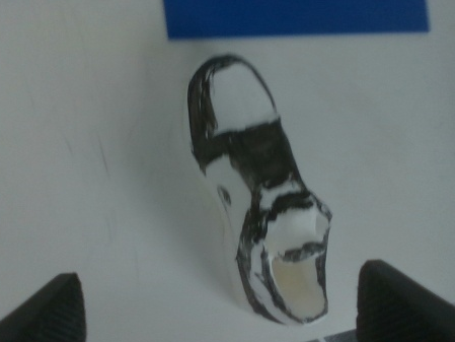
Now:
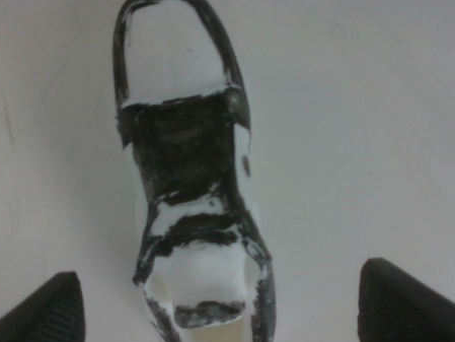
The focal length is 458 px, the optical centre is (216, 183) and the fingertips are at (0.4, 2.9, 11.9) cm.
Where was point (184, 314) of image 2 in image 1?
[295, 252]
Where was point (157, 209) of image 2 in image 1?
[260, 193]
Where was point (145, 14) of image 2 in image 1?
[221, 74]
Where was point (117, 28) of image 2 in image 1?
[198, 84]
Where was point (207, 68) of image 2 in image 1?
[264, 104]
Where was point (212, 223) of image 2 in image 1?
[296, 196]
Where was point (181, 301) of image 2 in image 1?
[289, 247]
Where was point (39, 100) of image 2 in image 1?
[126, 139]
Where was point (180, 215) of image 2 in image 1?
[276, 195]
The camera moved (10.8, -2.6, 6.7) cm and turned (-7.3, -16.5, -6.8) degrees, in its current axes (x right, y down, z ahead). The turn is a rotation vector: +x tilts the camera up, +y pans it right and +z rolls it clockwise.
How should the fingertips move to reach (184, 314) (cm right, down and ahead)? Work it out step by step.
Match in image 1: (295, 252)
Lens distortion: small
Corrected for the turn = (295, 252) rotated by (7.3, 16.5, 6.8) degrees = (434, 214)
Parallax in x = 434 - 184 = 250 px
Pixels from centre = 434 - 216 = 218 px
Depth = (focal length × move right - pixels from centre × move ahead) / parallax = (458 × 10.8 - 218 × 6.7) / 250 = (4946.4 - 1460.6) / 250 = 3485.8 / 250 = 13.9 cm
Right of the camera = (x - centre x) × depth / focal length = (184 - 216) × 13.9 / 458 = -1.0 cm
Down from the camera = (y - centre y) × depth / focal length = (314 - 183) × 13.9 / 458 = 4.0 cm
Offset = (right, down, depth) - fingertips = (-1.0, 4.0, 13.9) - (0.4, 2.9, 11.9) = (-1.4, 1.1, 2.0) cm
Between the fingers? no
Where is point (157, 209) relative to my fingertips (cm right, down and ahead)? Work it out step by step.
Match in image 1: (260, 193)
Lens distortion: small
Corrected for the turn = (260, 193) rotated by (7.3, 16.5, 6.8) degrees = (403, 147)
Parallax in x = 403 - 157 = 246 px
Pixels from centre = 403 - 216 = 187 px
Depth = (focal length × move right - pixels from centre × move ahead) / parallax = (458 × 10.8 - 187 × 6.7) / 246 = (4946.4 - 1252.9) / 246 = 3693.5 / 246 = 15.0 cm
Right of the camera = (x - centre x) × depth / focal length = (157 - 216) × 15.0 / 458 = -1.9 cm
Down from the camera = (y - centre y) × depth / focal length = (209 - 183) × 15.0 / 458 = 0.9 cm
Offset = (right, down, depth) - fingertips = (-1.9, 0.9, 15.0) - (0.4, 2.9, 11.9) = (-2.3, -2.0, 3.1) cm
Between the fingers? no
